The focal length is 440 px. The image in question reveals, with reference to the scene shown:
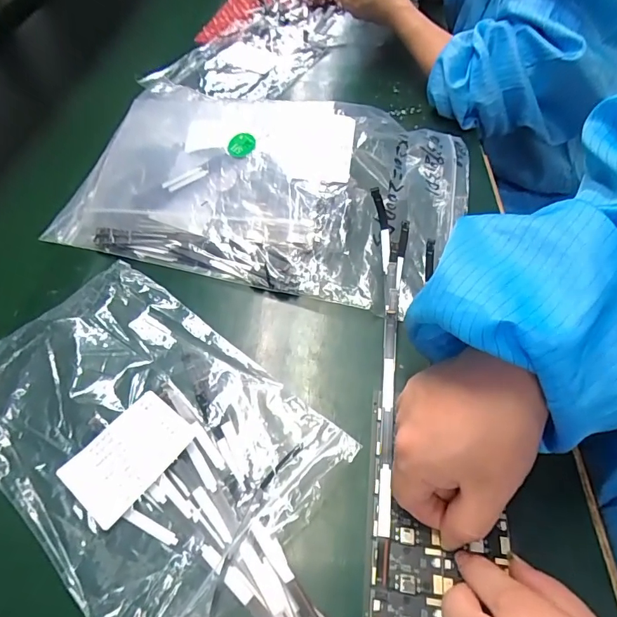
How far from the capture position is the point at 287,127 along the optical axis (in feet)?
1.24

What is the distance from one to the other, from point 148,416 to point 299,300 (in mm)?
139

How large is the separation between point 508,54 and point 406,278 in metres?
0.26

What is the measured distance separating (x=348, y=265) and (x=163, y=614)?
0.800 ft

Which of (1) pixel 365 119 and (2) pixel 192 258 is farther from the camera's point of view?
(1) pixel 365 119

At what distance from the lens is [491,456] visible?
201mm

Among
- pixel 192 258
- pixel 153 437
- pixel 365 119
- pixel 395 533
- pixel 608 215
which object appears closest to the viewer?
pixel 608 215

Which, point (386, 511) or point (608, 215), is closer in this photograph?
point (608, 215)

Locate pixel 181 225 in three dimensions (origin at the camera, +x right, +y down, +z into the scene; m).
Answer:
(-0.107, -0.070, 0.369)

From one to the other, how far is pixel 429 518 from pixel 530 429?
0.08 meters

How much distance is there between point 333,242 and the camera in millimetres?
361

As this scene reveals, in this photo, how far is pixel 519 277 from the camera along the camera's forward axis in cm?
19.8

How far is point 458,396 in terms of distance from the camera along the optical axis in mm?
210

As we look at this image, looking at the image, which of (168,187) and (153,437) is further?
(168,187)

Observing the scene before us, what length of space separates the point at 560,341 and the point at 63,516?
0.27 metres

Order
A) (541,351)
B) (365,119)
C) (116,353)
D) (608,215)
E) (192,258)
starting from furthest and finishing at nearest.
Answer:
(365,119) > (192,258) > (116,353) > (608,215) > (541,351)

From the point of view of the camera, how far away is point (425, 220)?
0.37 m

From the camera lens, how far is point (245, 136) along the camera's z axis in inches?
14.82

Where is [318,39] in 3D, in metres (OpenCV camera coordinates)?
(0.014, -0.376, 0.610)

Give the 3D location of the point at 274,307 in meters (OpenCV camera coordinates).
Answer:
(-0.026, -0.001, 0.340)

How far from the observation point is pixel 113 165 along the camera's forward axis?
0.40m

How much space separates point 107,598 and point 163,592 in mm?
28

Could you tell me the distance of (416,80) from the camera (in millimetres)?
513
